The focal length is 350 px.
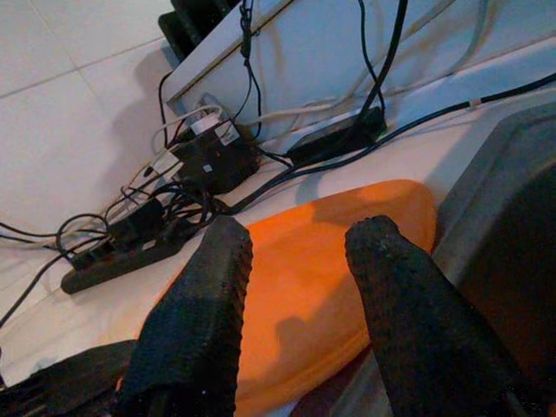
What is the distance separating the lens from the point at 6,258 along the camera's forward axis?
1.993ft

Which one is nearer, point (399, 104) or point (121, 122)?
point (399, 104)

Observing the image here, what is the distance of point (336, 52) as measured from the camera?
0.43m

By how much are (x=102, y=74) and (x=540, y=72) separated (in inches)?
29.70

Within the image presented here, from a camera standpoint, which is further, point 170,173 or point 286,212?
point 170,173

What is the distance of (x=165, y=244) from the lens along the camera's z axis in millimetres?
466

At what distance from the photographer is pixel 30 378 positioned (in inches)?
9.00

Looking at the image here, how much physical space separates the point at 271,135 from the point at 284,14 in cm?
20.7

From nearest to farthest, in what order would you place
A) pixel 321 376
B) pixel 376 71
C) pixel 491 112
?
pixel 321 376 → pixel 491 112 → pixel 376 71

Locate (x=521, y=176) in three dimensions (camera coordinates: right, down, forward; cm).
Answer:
(16.3, -1.8, 22.5)

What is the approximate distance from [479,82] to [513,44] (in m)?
0.04

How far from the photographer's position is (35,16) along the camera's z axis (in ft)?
2.16

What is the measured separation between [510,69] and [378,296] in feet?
1.16

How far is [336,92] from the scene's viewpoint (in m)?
0.47

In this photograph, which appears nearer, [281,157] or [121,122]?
[281,157]

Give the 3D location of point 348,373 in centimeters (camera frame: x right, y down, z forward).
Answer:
(3.3, 7.8, 15.6)

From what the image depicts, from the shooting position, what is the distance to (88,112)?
708mm

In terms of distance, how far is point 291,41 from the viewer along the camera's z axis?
0.47m

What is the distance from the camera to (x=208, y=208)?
1.667ft

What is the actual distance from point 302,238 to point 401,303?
210 mm

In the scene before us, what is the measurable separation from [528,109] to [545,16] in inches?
3.43

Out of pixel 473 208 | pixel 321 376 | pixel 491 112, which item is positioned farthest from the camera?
pixel 491 112

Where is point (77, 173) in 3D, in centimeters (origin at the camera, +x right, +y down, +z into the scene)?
(-39.9, -6.2, 68.9)
